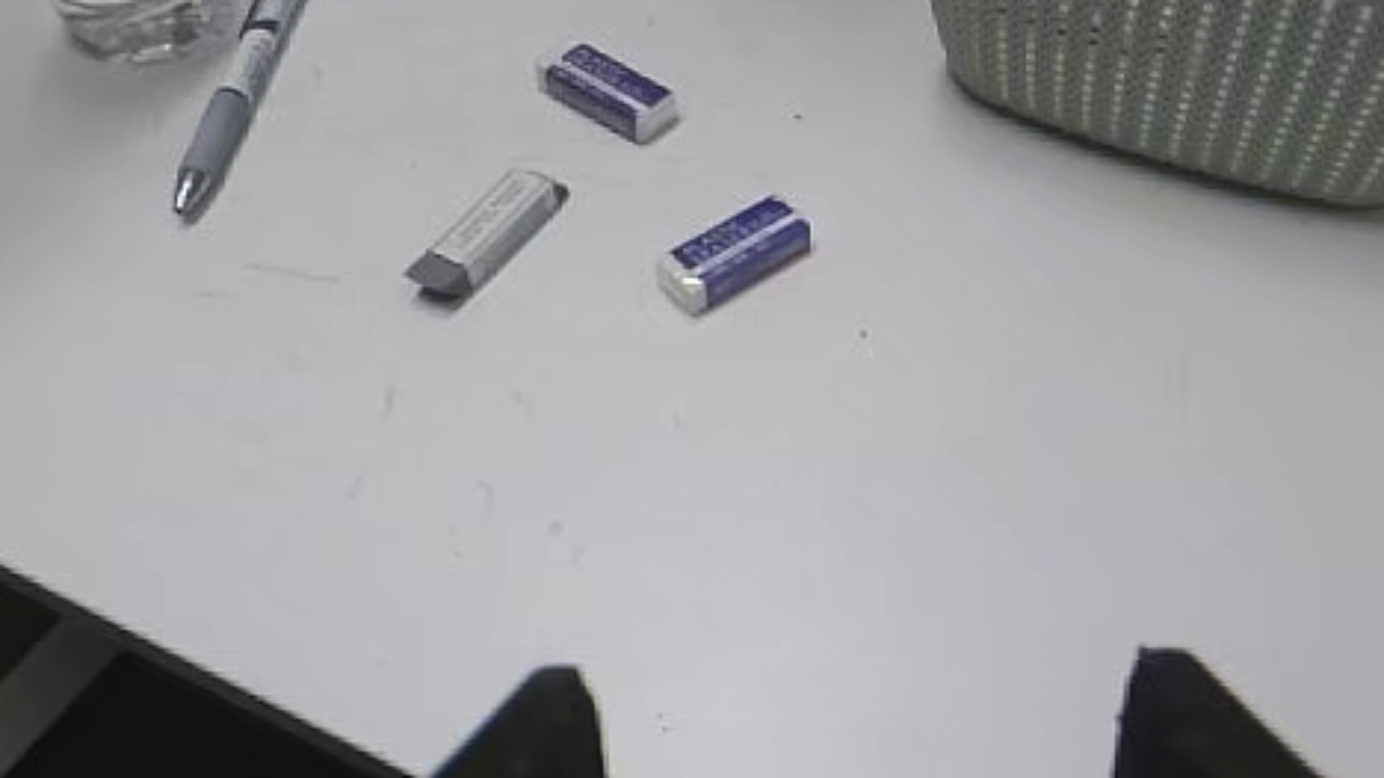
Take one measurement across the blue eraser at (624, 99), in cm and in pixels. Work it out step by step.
True size ≈ 5.0 cm
Opposite edges: (546, 58), (671, 124)
Size in pixels = √((671 - 546)² + (124 - 58)²) = 141 px
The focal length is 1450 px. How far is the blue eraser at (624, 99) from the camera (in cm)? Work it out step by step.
Depth = focal length × true size / size in pixels = 1450 × 5.0 / 141 = 51.4 cm
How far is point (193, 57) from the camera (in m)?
0.515
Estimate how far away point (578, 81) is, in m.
0.497
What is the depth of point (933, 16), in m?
0.499
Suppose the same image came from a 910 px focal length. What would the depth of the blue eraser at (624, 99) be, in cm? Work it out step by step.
Depth = focal length × true size / size in pixels = 910 × 5.0 / 141 = 32.3 cm
